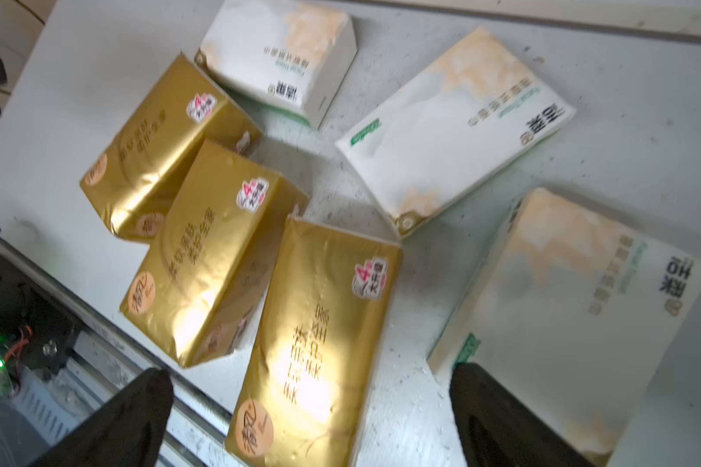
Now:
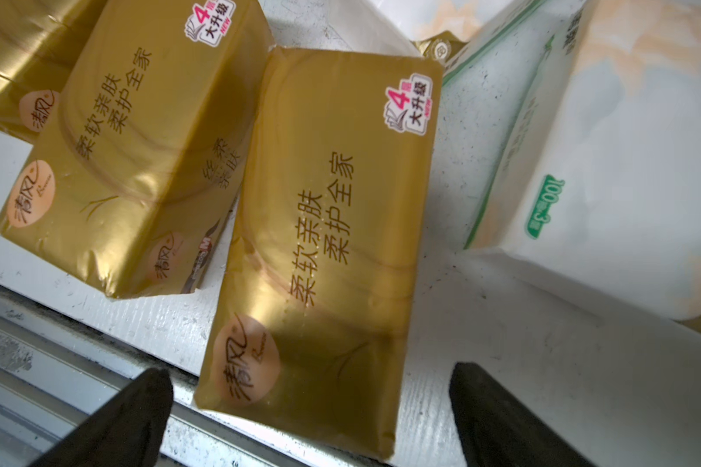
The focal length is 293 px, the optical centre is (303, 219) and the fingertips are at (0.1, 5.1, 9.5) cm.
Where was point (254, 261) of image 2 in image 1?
[265, 366]
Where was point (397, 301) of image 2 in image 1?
[349, 410]
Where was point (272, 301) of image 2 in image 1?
[272, 395]
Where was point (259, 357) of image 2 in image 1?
[262, 429]
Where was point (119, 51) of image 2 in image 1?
[196, 207]
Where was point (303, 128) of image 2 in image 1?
[302, 283]
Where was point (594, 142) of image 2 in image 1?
[506, 316]
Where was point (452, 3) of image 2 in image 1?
[417, 191]
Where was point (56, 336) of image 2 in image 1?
[143, 365]
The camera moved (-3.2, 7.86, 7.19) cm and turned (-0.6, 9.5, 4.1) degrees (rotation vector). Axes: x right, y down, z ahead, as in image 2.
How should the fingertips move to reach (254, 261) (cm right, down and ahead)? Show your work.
In image 1: (265, 366)
Lens distortion: small, but non-square pixels can throw off triangulation
Estimated depth: about 12.0 cm
Right of the camera = (x - centre x) * depth / focal length = (254 - 303) * 12.0 / 293 = -2.0 cm
Down from the camera = (y - centre y) * depth / focal length = (261 - 219) * 12.0 / 293 = 1.7 cm
Offset = (right, down, depth) - fingertips = (-2.0, 1.7, 12.0) - (0.1, 5.1, 9.5) = (-2.1, -3.4, 2.5) cm
Would the fingertips close on that exact spot? no
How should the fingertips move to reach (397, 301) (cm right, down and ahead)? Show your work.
In image 1: (349, 410)
Lens distortion: small, but non-square pixels can throw off triangulation
Estimated depth: about 11.2 cm
Right of the camera = (x - centre x) * depth / focal length = (397 - 303) * 11.2 / 293 = 3.6 cm
Down from the camera = (y - centre y) * depth / focal length = (301 - 219) * 11.2 / 293 = 3.1 cm
Offset = (right, down, depth) - fingertips = (3.6, 3.1, 11.2) - (0.1, 5.1, 9.5) = (3.5, -2.0, 1.7) cm
Would the fingertips close on that exact spot? no
